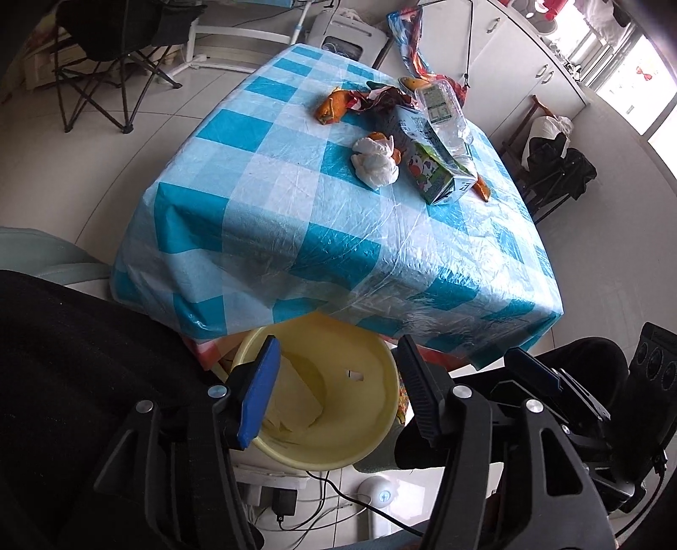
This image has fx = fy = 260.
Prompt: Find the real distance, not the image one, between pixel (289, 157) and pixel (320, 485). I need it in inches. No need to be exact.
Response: It comes to 23 inches.

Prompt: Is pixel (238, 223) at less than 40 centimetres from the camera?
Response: Yes.

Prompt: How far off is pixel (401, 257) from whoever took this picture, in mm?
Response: 190 millimetres from the camera.

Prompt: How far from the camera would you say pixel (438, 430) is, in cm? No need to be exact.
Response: Maybe 6 centimetres.

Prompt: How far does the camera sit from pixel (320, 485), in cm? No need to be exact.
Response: That's 42 centimetres.

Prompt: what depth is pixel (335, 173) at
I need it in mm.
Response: Depth: 208 millimetres.

